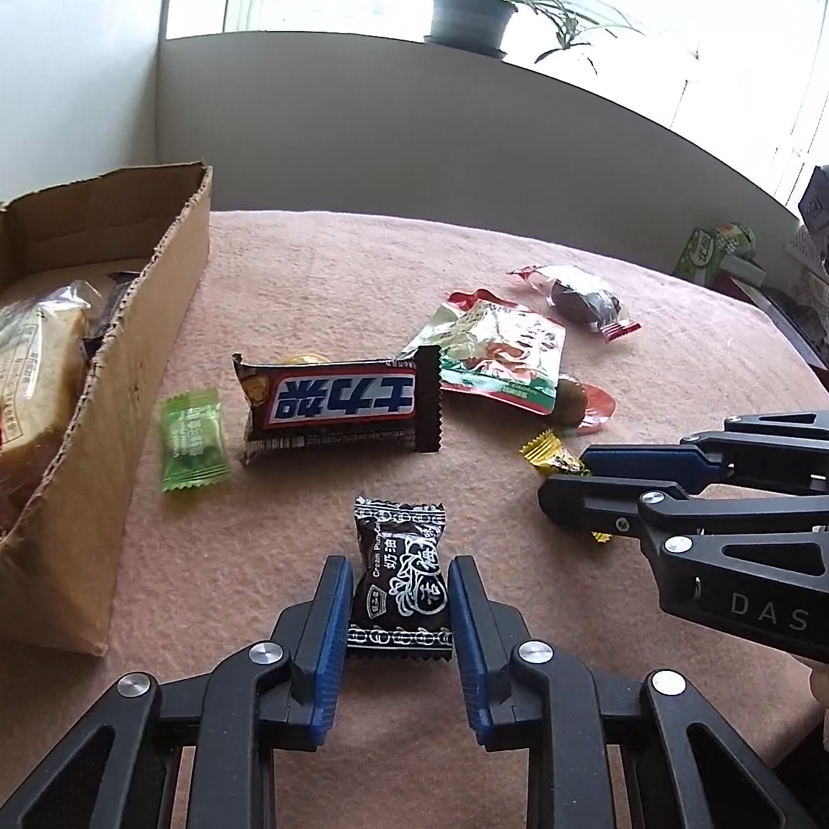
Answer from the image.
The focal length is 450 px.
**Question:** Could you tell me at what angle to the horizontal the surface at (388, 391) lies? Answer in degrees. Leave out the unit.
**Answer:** 39

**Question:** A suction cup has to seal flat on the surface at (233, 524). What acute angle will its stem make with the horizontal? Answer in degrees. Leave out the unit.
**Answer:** 90

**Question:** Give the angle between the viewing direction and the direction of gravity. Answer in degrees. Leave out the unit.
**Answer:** 47

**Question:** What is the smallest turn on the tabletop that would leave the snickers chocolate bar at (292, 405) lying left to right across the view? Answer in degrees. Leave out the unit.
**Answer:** 19

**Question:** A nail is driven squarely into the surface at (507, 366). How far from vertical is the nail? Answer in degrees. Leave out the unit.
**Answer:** 13

